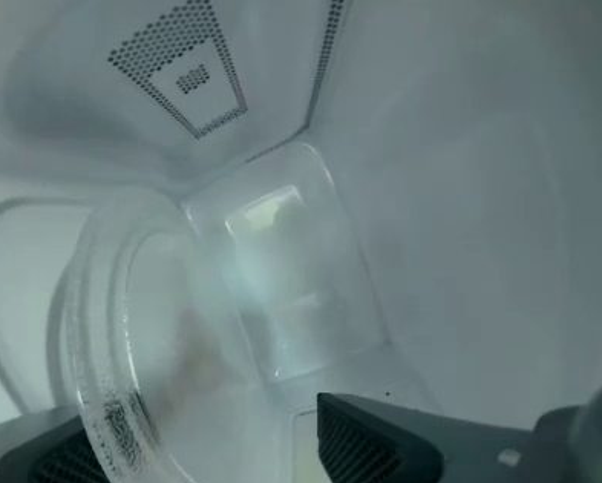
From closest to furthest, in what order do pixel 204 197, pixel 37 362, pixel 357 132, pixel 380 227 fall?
1. pixel 37 362
2. pixel 357 132
3. pixel 380 227
4. pixel 204 197

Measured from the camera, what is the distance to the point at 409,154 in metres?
0.128

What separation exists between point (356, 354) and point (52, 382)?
0.985 feet

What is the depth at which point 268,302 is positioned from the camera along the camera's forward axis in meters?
0.284

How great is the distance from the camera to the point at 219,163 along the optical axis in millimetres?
240

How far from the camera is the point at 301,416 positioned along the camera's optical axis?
0.205 m

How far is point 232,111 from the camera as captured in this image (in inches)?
7.42

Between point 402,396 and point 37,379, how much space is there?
266mm

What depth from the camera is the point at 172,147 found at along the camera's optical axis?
0.598 ft

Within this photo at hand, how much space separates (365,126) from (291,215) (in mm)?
143

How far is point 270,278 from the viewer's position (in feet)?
0.931

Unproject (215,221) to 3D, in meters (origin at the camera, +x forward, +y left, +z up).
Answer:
(0.271, 0.102, 0.027)

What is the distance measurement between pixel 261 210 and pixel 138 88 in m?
0.186

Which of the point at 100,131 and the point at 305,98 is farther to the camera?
the point at 305,98

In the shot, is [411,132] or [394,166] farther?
[394,166]

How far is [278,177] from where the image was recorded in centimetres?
26.9

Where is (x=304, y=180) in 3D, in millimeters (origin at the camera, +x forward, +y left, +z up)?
(272, -5, 70)

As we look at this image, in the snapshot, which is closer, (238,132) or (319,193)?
(238,132)

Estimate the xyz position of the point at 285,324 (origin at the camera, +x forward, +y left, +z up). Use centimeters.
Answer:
(28.3, 1.6, -10.4)

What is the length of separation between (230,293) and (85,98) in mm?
241

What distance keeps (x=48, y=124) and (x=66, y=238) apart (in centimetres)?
6.0

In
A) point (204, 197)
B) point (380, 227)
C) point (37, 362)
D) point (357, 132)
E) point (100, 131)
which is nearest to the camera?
point (37, 362)

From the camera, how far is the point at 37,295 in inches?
2.15
